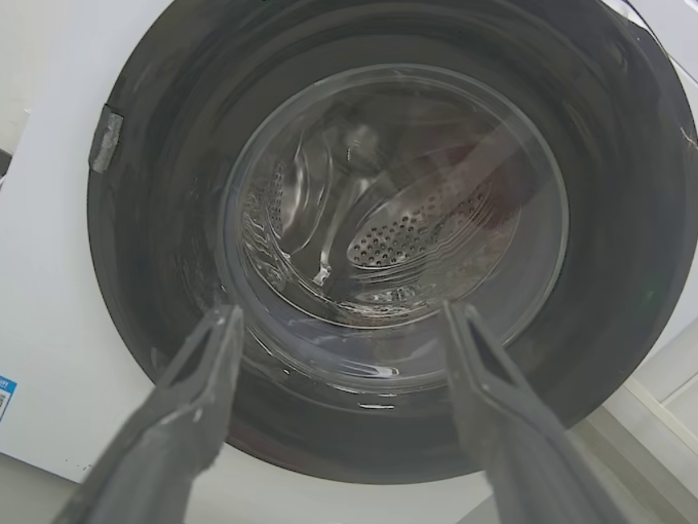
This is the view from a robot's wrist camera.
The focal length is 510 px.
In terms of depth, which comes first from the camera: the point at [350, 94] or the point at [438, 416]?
The point at [350, 94].
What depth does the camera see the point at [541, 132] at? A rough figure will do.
394 mm.
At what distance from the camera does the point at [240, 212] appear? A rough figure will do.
462 mm.
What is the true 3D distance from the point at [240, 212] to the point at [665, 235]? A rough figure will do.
357 mm.
